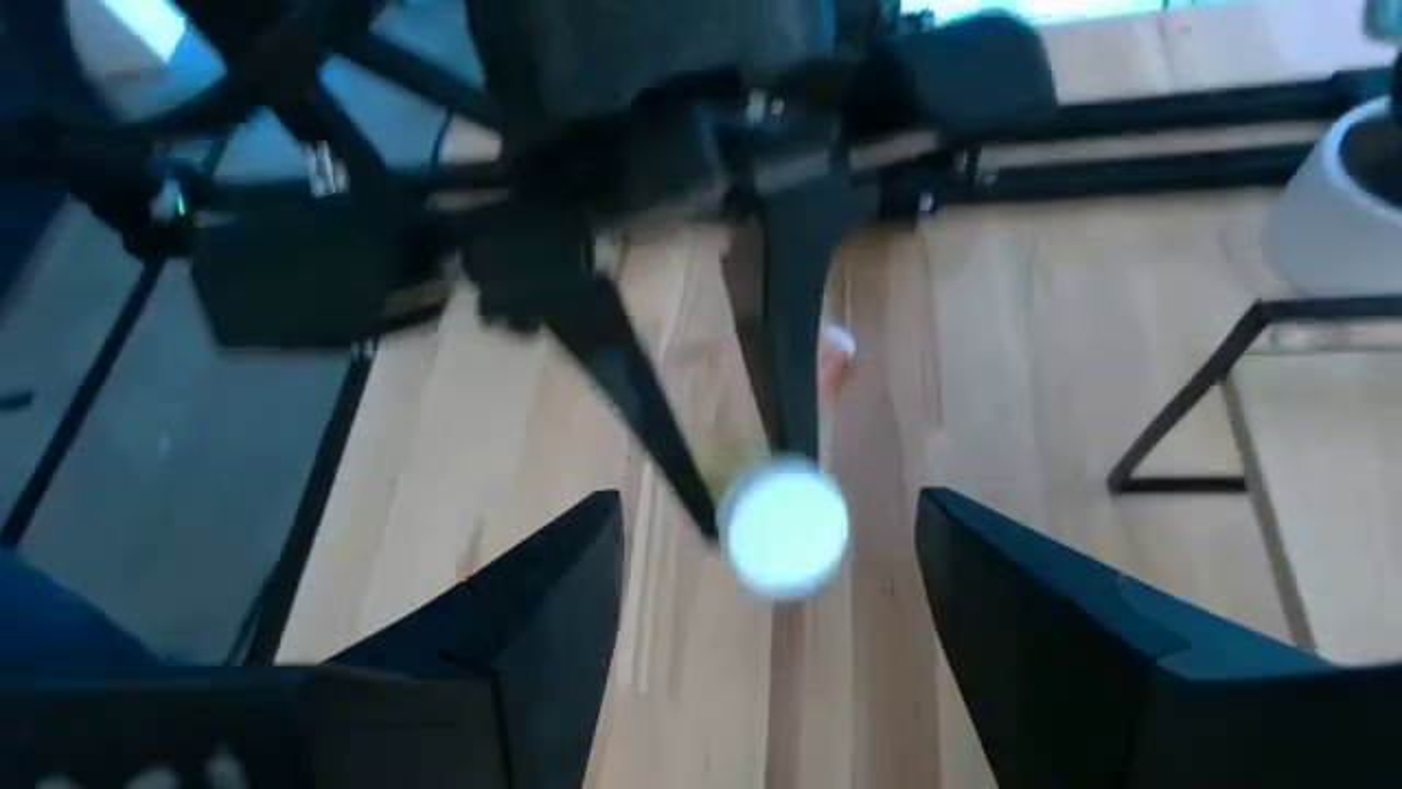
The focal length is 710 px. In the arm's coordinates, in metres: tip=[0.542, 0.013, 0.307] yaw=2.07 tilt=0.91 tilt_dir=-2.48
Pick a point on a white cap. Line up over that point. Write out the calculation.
White cap: pixel (776, 496)
Spot straight below the gripper: (847, 727)
Gap right in the picture ≈ -0.004 m
Gap up in the picture ≈ 0.015 m
Picture right, in the arm's axes = (cos(yaw), sin(yaw)) = (cos(2.07), sin(2.07)) = (-0.479, 0.878)
Picture up, in the arm's axes = (-sin(yaw), cos(yaw)) = (-0.878, -0.479)
Move = gap right · picture right + gap up · picture up = -0.004 · (-0.479, 0.878) + 0.015 · (-0.878, -0.479) = (-0.011, -0.011) m
New position = tip + move = (0.542, 0.013) + (-0.011, -0.011) = (0.531, 0.002) m
Distance to move = √((-0.011)² + (-0.011)²) = 0.016 m
Lined up before moving (within 0.02 m)? 0.016 < 0.02, so yes
